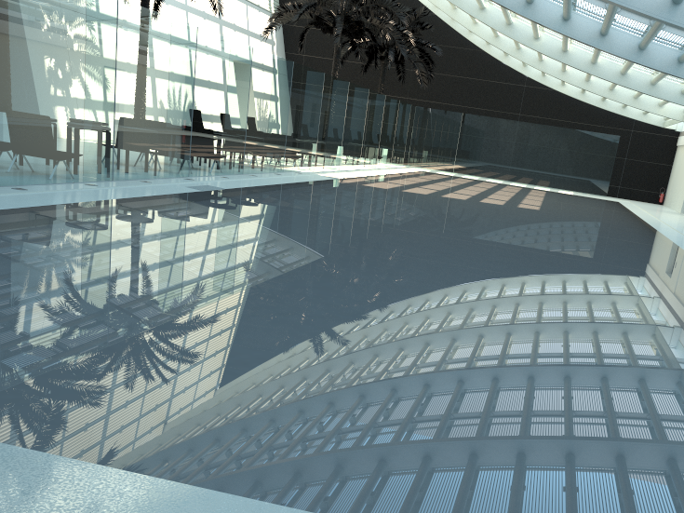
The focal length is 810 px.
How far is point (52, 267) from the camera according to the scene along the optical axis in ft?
22.1

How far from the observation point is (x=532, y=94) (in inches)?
1530

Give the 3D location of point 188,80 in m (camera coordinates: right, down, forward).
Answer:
(-2.77, -3.11, 15.84)

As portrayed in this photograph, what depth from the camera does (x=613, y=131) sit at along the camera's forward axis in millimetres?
38119

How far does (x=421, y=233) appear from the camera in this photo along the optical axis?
42.2ft

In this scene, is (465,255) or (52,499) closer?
(52,499)

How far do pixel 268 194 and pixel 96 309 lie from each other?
10.3 metres

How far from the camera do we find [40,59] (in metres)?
11.5

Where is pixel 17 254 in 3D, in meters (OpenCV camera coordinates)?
(-2.71, 0.01, 7.06)

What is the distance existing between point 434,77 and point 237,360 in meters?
36.5

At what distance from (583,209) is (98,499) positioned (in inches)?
981

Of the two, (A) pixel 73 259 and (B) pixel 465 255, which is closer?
(A) pixel 73 259

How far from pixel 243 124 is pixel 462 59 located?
75.4 feet

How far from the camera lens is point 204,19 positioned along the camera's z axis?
32556mm

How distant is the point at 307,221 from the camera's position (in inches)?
486

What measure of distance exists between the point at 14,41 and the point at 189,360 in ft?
25.3

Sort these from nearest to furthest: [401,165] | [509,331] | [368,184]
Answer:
[509,331] < [368,184] < [401,165]

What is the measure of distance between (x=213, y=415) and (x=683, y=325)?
578cm

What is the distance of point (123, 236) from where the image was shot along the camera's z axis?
28.5 feet

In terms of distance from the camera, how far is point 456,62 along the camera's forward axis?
39.6 metres

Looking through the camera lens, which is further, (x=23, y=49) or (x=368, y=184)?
(x=368, y=184)

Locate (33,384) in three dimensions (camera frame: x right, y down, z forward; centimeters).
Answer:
(-150, 62, 398)

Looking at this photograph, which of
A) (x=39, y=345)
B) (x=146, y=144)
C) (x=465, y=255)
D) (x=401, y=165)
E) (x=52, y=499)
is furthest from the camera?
(x=401, y=165)
